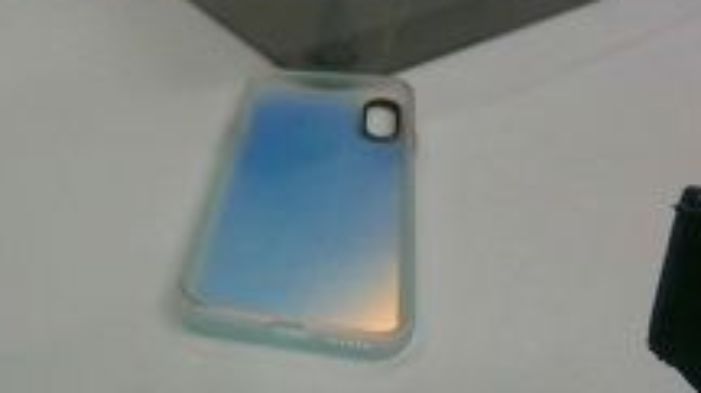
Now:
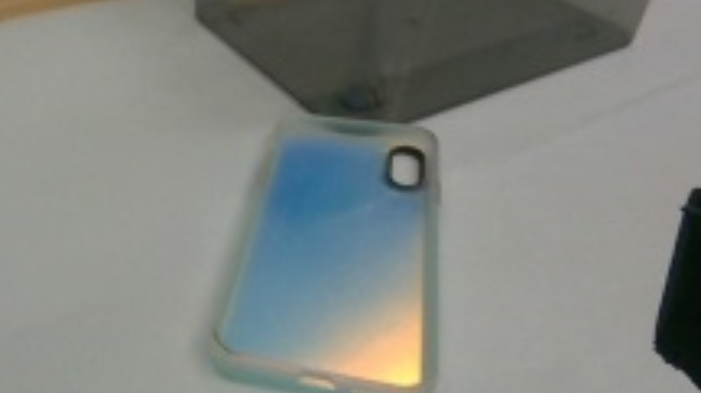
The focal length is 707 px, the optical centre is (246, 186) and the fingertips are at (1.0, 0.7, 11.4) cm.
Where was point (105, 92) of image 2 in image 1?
[71, 57]
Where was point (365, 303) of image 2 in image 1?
[340, 253]
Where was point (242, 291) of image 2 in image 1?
[212, 245]
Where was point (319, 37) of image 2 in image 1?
out of view
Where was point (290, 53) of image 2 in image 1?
[261, 11]
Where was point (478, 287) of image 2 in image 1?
[457, 233]
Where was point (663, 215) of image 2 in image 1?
[650, 165]
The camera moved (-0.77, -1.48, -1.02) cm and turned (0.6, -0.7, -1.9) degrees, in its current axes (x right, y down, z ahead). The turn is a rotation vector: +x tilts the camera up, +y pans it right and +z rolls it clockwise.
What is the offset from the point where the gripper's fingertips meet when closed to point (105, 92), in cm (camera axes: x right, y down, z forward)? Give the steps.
In image 1: (71, 57)
Lens distortion: small
Corrected for the turn = (71, 57) rotated by (-0.6, 0.7, 1.9) degrees = (85, 59)
Disparity in y = 59 - 92 = -33 px
Pixels from centre = 59 - 186 = -127 px
Depth = (focal length × move down - pixels from centre × move ahead) / disparity = (707 × (-1.48) - (-127) × (-1.02)) / (-33) = (-1046.36 - 129.54) / (-33) = -1175.9 / (-33) = 35.6 cm
Right of the camera = (x - centre x) × depth / focal length = (105 - 246) × 35.6 / 707 = -7.1 cm
Down from the camera = (y - centre y) × depth / focal length = (92 - 186) × 35.6 / 707 = -4.7 cm
From the fingertips = (right, down, depth) - fingertips = (-7.1, -4.7, 35.6) - (1.0, 0.7, 11.4) = (-8.1, -5.4, 24.2) cm
Is that point where the fingertips would close? no
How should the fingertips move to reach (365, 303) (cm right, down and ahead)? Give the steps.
In image 1: (340, 253)
Lens distortion: small
Corrected for the turn = (340, 253) rotated by (-0.6, 0.7, 1.9) degrees = (347, 264)
Disparity in y = 264 - 303 = -39 px
Pixels from centre = 264 - 186 = 78 px
Depth = (focal length × move down - pixels from centre × move ahead) / disparity = (707 × (-1.48) - 78 × (-1.02)) / (-39) = (-1046.36 - (-79.56)) / (-39) = -966.8 / (-39) = 24.8 cm
Right of the camera = (x - centre x) × depth / focal length = (365 - 246) × 24.8 / 707 = 4.2 cm
Down from the camera = (y - centre y) × depth / focal length = (303 - 186) × 24.8 / 707 = 4.1 cm
From the fingertips = (right, down, depth) - fingertips = (4.2, 4.1, 24.8) - (1.0, 0.7, 11.4) = (3.2, 3.4, 13.4) cm
Is that point where the fingertips would close? no
